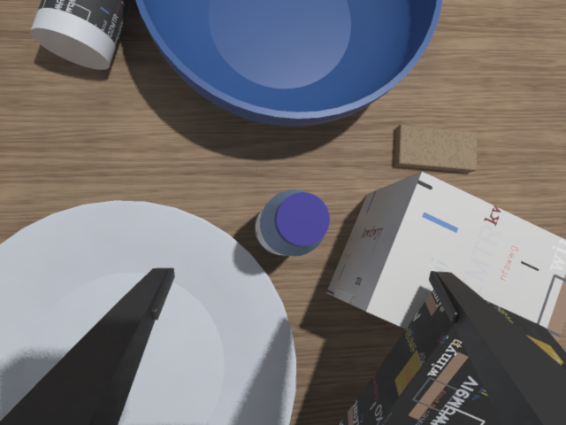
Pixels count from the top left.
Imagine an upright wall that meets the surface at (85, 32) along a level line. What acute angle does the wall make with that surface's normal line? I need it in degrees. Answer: 35 deg.
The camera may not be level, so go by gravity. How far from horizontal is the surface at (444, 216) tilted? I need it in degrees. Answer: 0 deg.
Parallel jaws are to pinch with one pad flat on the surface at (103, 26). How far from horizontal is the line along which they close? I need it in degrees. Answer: 33 deg.
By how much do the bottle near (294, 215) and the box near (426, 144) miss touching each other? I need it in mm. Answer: 90 mm.
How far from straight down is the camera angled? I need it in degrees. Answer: 9 deg.
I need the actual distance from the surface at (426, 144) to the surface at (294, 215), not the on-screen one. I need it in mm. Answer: 174 mm.
